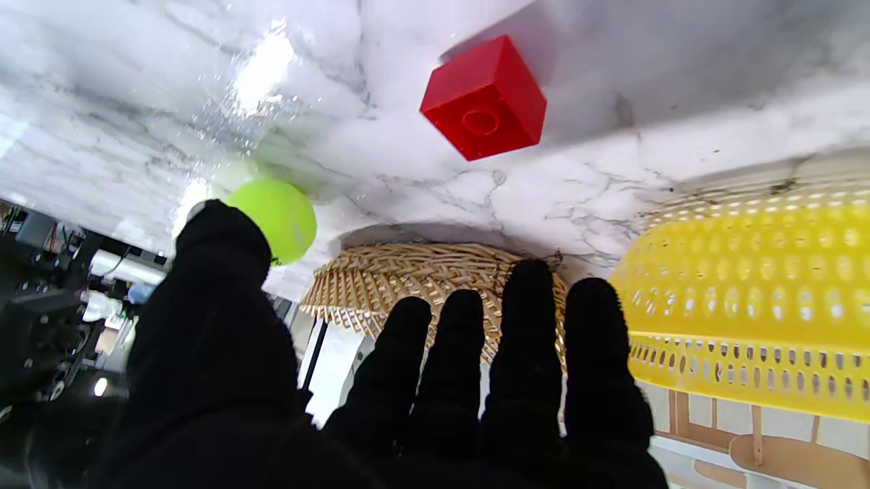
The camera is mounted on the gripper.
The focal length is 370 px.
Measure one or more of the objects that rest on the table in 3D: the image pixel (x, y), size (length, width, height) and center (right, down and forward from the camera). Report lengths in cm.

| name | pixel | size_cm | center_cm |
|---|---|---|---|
| red toy block | [484, 100] | [3.3, 3.1, 2.4] | [1.9, -5.2, 13.5] |

